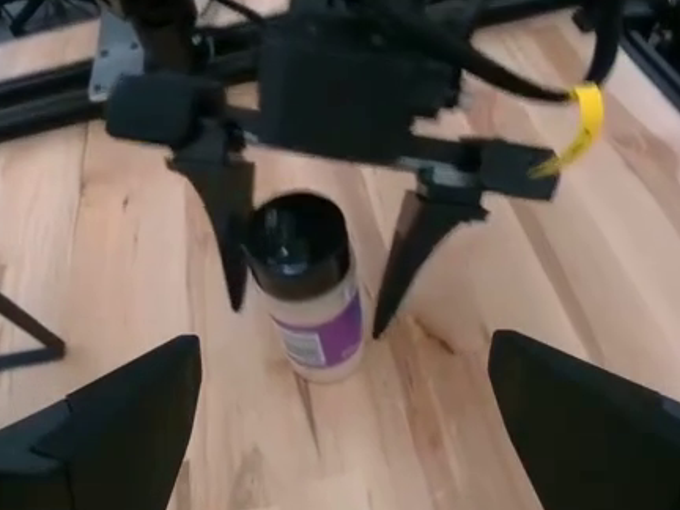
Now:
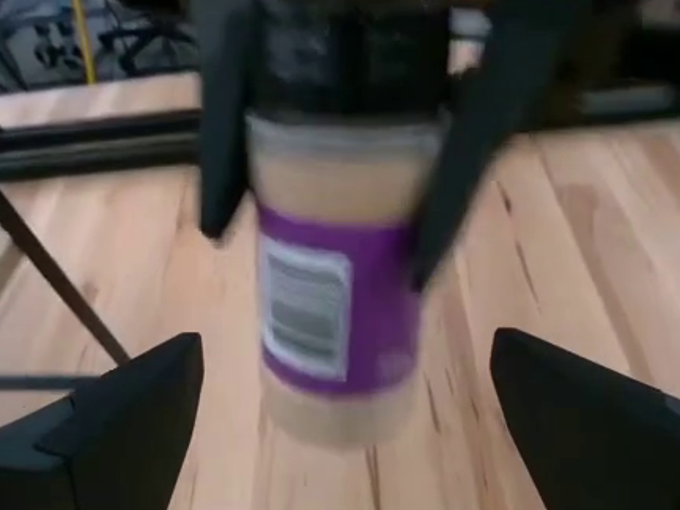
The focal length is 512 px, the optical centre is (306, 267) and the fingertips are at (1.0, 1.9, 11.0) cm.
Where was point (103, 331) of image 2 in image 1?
[6, 305]
